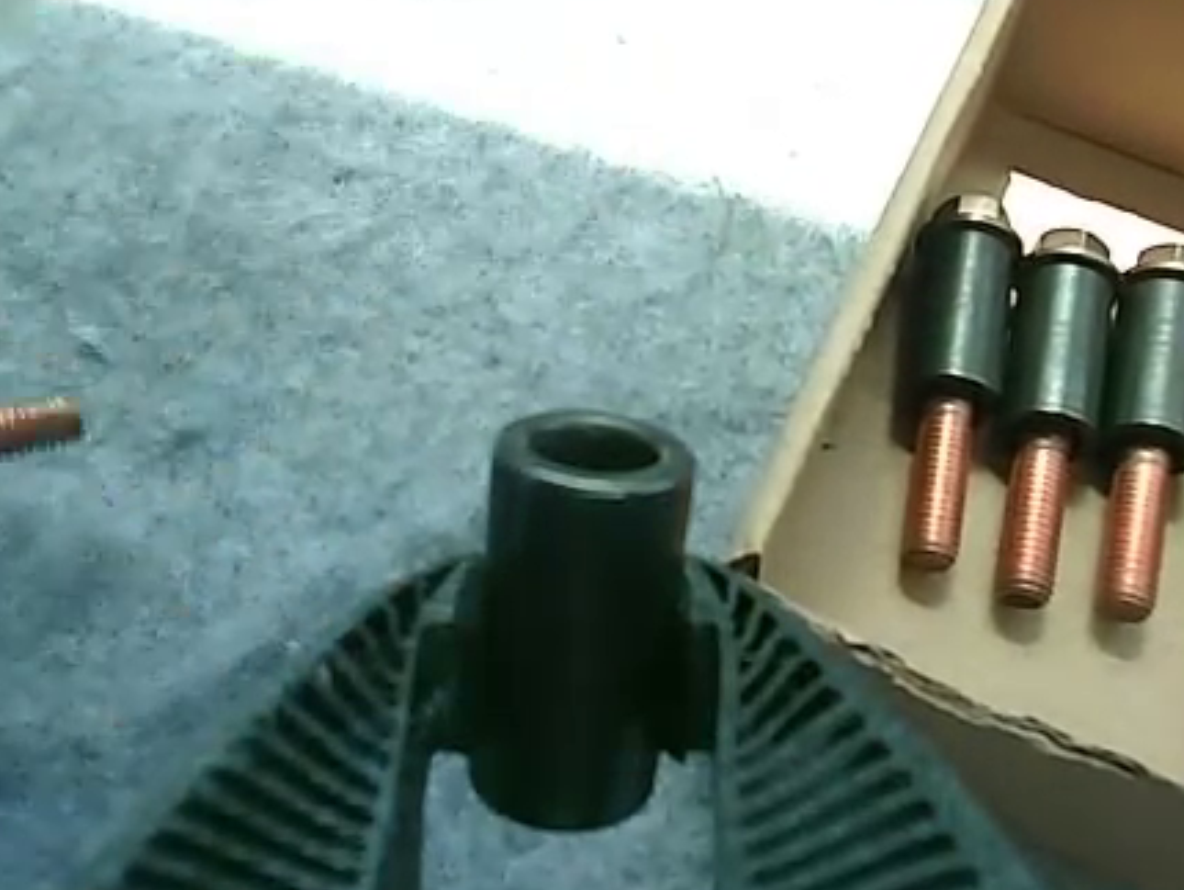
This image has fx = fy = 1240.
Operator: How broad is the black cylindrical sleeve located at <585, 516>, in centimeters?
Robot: I'd put it at 2.0 cm.
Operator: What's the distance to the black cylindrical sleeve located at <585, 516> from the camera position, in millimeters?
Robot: It's about 113 mm away.
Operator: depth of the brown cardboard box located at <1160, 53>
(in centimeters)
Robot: Maybe 25.2 cm.
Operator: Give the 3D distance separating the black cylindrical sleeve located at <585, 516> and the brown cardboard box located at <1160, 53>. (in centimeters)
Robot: 19.3 cm or so.
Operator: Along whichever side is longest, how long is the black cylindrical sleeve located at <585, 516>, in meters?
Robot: 0.040 m or so.
